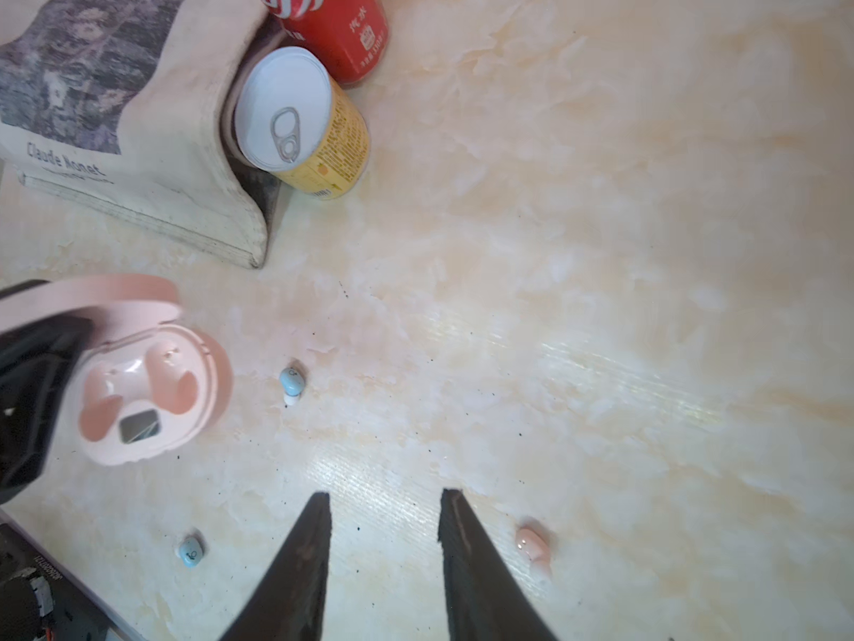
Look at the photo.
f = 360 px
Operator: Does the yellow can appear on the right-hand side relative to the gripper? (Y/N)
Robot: N
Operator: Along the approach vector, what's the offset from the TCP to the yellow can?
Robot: About 0.191 metres
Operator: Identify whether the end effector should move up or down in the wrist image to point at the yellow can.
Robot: Up
